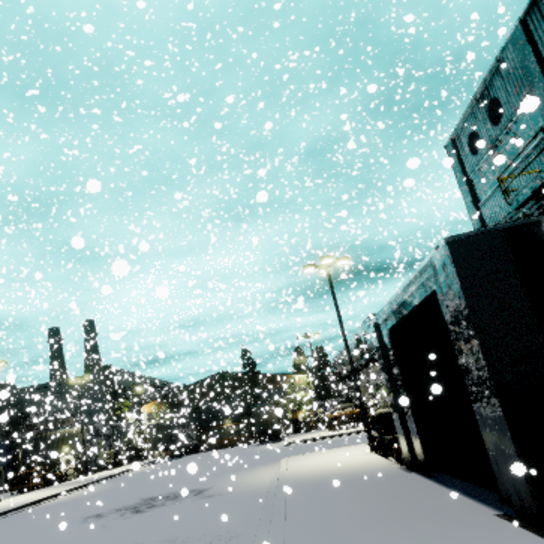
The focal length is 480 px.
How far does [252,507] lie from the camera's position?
15.1m

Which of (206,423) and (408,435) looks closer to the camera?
(408,435)

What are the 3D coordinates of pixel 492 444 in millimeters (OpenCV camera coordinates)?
(3859, 3142, 9200)

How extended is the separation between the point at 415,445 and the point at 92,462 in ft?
133

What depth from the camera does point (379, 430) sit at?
1997 cm

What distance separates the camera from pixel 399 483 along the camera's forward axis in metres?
13.9

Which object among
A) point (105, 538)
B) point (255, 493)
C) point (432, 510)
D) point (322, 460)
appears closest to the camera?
point (432, 510)

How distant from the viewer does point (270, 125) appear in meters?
9.71

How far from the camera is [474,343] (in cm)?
908

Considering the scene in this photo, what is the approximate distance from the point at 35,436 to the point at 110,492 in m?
24.6

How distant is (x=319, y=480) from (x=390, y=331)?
19.2 ft

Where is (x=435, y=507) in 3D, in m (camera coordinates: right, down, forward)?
(3.31, 4.95, 10.40)

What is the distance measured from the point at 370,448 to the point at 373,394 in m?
38.5

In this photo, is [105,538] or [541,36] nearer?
[105,538]

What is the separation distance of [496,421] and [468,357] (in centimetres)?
121

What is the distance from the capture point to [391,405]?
1677 centimetres

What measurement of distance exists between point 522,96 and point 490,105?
2.37m

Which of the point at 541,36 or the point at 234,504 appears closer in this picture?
the point at 234,504

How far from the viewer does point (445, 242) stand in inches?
368

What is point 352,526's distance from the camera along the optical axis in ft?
32.0

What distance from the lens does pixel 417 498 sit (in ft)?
37.9

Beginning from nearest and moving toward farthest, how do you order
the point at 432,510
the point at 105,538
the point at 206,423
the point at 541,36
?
1. the point at 432,510
2. the point at 105,538
3. the point at 541,36
4. the point at 206,423

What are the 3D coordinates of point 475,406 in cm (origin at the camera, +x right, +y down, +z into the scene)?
(395, 274, 1019)
